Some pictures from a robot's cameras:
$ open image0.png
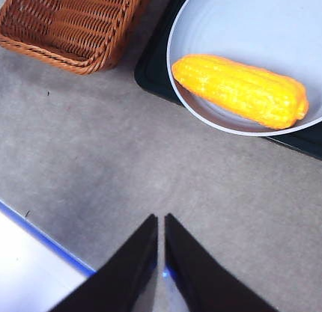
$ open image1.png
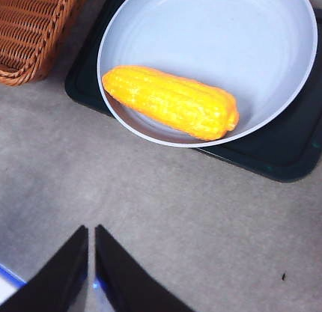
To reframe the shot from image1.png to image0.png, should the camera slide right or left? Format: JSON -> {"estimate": "left"}
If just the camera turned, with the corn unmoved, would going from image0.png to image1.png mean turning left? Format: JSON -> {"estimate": "no"}
